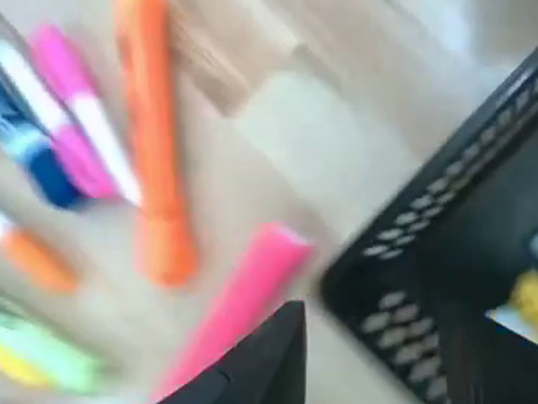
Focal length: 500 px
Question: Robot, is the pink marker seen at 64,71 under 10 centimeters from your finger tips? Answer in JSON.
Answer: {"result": false}

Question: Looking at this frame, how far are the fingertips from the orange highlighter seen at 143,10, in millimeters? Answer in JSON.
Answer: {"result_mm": 163}

